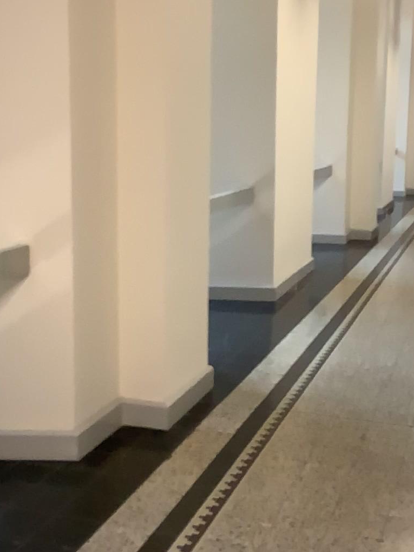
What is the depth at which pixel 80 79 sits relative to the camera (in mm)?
3686

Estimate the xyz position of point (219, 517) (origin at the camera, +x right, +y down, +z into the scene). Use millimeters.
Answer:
(47, 918, 3308)

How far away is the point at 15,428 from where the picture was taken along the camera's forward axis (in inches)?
151

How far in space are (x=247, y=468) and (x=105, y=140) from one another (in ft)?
5.22

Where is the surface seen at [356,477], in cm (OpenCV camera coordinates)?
(64, 85, 366)

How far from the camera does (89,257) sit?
383 cm

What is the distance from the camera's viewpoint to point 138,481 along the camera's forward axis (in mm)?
3642

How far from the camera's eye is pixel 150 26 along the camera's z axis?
403 centimetres

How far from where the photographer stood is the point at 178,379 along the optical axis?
14.8 ft

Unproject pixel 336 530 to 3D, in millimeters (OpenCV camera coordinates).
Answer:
(481, 938, 3205)

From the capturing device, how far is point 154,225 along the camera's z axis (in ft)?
13.8

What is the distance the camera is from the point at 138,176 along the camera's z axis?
13.5ft

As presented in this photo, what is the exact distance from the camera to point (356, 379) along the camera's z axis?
4.94 meters
